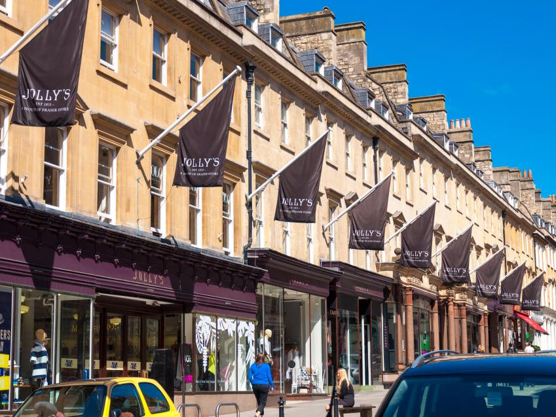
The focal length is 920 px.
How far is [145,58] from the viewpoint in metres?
24.0

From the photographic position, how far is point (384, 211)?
108 feet

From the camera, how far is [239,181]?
2852 cm

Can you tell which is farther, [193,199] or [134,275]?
[193,199]

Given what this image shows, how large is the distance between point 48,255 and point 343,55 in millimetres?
28915

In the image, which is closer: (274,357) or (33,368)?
(33,368)

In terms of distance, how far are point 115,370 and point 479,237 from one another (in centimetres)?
4108

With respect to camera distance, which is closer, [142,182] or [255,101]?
[142,182]

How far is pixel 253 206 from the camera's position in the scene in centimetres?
2929

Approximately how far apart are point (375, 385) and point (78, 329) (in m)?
20.9

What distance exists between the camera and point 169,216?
24499 mm

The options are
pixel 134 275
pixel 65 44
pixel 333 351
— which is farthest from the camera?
pixel 333 351

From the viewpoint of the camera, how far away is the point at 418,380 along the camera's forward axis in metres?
6.39

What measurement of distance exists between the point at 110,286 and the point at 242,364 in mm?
7700

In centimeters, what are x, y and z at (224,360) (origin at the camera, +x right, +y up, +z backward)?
(-156, -440, -2676)

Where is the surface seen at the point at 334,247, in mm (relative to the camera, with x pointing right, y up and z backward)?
(2184, -1499, -35858)

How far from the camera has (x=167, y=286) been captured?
23.9 m

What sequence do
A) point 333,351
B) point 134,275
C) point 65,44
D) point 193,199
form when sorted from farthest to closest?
point 333,351
point 193,199
point 134,275
point 65,44

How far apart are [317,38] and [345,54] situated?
5536mm

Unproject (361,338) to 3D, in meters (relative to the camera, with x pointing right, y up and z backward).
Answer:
(3.44, -5.39, -38.27)

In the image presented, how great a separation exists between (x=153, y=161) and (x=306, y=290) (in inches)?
389

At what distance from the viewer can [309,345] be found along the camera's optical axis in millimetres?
33070

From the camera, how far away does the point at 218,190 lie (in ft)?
89.3
